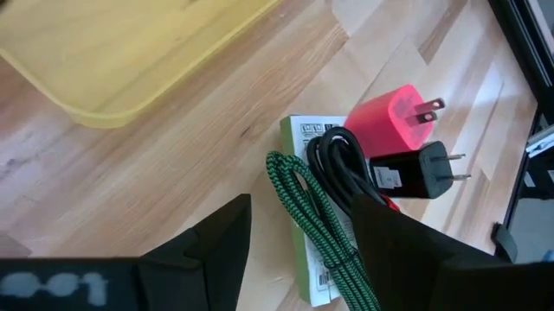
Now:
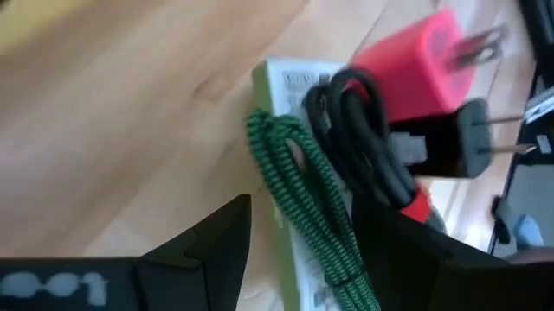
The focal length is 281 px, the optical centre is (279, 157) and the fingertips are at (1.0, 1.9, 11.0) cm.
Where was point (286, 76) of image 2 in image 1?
[302, 126]
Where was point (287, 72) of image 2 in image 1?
[303, 124]
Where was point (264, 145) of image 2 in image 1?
[277, 174]
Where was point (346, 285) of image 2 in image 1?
[339, 268]
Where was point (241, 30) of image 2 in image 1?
[273, 92]
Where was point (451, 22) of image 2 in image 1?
[411, 93]
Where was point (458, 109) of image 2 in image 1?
[419, 149]
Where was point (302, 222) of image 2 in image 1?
[306, 225]
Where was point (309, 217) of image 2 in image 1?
[310, 221]
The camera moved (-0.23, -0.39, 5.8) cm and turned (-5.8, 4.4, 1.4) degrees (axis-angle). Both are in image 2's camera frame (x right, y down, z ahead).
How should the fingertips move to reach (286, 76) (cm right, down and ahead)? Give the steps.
Same point in image 1: (302, 126)
Lens distortion: small
Without the rotation = (302, 126) rotated by (5.8, -4.4, -1.4) degrees = (279, 97)
Shift in y = 97 - 76 = 21 px
Pixels from centre = 97 - 157 = -60 px
Depth = (focal length · move down - pixels from centre · move ahead) / shift = (281 · (-0.39) - (-60) · 5.8) / 21 = (-109.59 - (-348)) / 21 = 238.41 / 21 = 11.4 cm
Right of the camera = (x - centre x) · depth / focal length = (286 - 279) · 11.4 / 281 = 0.3 cm
Down from the camera = (y - centre y) · depth / focal length = (76 - 157) · 11.4 / 281 = -3.3 cm
Offset = (right, down, depth) - fingertips = (0.3, -3.3, 11.4) - (1.0, 1.9, 11.0) = (-0.7, -5.2, 0.4) cm
Between the fingers? no
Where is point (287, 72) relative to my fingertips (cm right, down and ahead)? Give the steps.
Same point in image 1: (303, 124)
Lens distortion: small
Without the rotation = (303, 124) rotated by (5.8, -4.4, -1.4) degrees = (280, 95)
Shift in y = 95 - 72 = 23 px
Pixels from centre = 95 - 157 = -62 px
Depth = (focal length · move down - pixels from centre · move ahead) / shift = (281 · (-0.39) - (-62) · 5.8) / 23 = (-109.59 - (-359.6)) / 23 = 250.01 / 23 = 10.9 cm
Right of the camera = (x - centre x) · depth / focal length = (287 - 279) · 10.9 / 281 = 0.3 cm
Down from the camera = (y - centre y) · depth / focal length = (72 - 157) · 10.9 / 281 = -3.3 cm
Offset = (right, down, depth) - fingertips = (0.3, -3.3, 10.9) - (1.0, 1.9, 11.0) = (-0.7, -5.2, -0.1) cm
Between the fingers? no
